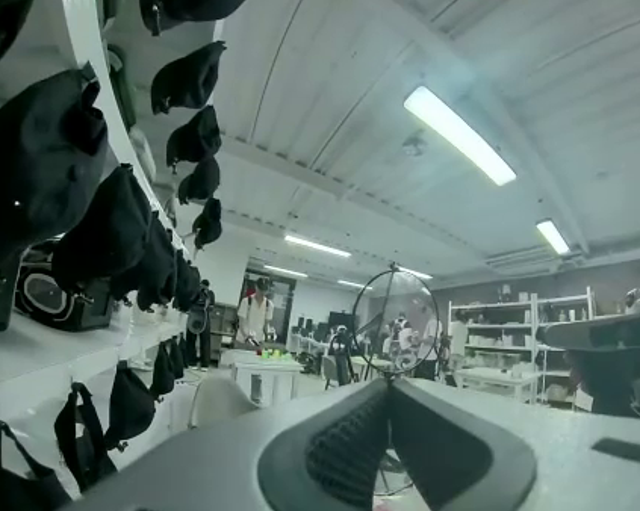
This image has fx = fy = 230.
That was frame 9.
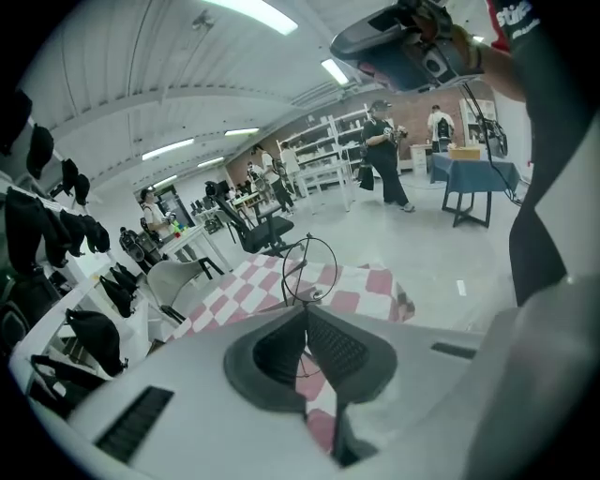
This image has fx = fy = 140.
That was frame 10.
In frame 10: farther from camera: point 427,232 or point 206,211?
Point 206,211.

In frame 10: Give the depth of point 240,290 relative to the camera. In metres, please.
0.49 meters.

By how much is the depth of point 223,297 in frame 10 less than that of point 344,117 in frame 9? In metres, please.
1.40 meters.

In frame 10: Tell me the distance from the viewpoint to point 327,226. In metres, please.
2.15 meters.

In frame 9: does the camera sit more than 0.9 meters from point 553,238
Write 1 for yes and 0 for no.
1

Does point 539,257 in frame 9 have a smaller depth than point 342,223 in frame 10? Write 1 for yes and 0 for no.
0

